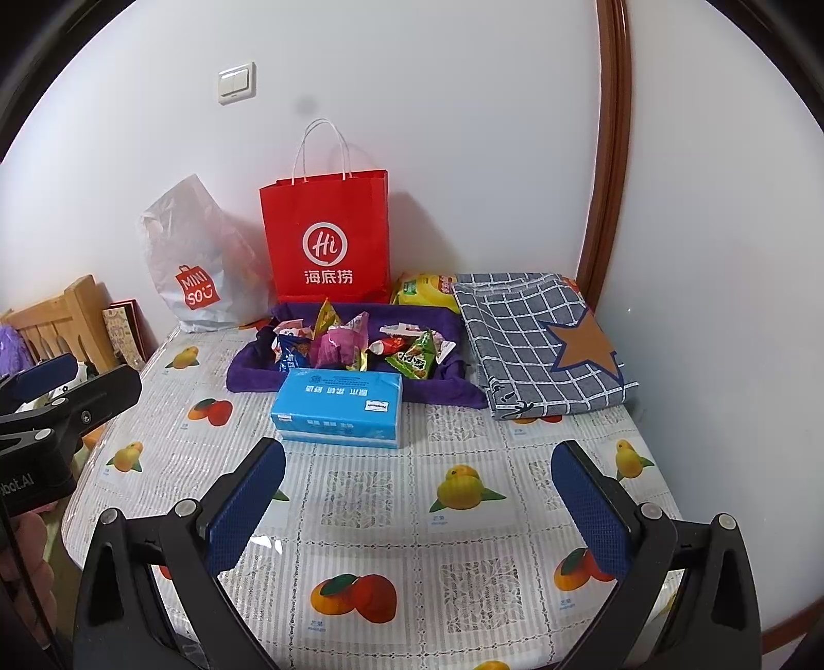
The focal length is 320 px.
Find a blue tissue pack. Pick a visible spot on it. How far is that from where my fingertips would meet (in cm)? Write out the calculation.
Where the fingertips would meet: pixel (421, 437), depth ≈ 12.9 cm
Blue tissue pack: pixel (347, 408), depth ≈ 35.6 cm
Ahead = object depth − fingertip depth = 35.6 − 12.9 = 22.7 cm
Right of the fingertips ≈ -8.3 cm
Down from the fingertips ≈ 3.1 cm
Straight-line distance = √(ahead² + right² + down²) = √(22.7² + (-8.3)² + 3.1²) = 24.4 cm
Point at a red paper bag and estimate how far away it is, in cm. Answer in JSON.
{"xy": [327, 224], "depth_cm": 50.5}
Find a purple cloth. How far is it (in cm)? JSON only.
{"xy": [253, 370], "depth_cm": 43.1}
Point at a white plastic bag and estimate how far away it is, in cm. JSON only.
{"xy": [210, 278], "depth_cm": 49.8}
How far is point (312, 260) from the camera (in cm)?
54.6
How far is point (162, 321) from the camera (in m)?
0.72
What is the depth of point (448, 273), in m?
0.70
